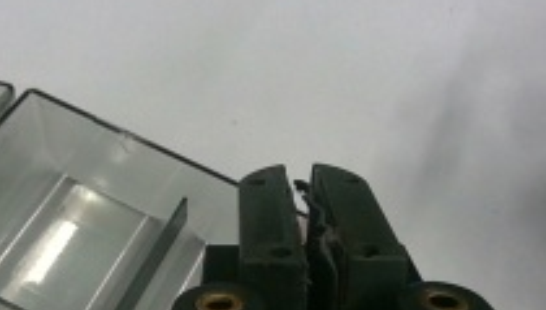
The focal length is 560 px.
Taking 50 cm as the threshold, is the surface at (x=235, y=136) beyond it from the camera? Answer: No.
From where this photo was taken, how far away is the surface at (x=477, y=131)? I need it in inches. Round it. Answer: Maybe 11 in.
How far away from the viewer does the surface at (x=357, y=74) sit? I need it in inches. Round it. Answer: I'd say 11 in.
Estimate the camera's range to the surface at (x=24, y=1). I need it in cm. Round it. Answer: About 27 cm from the camera.
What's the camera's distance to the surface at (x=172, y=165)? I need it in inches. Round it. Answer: Around 7 in.
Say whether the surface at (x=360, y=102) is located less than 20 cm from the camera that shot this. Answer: No.
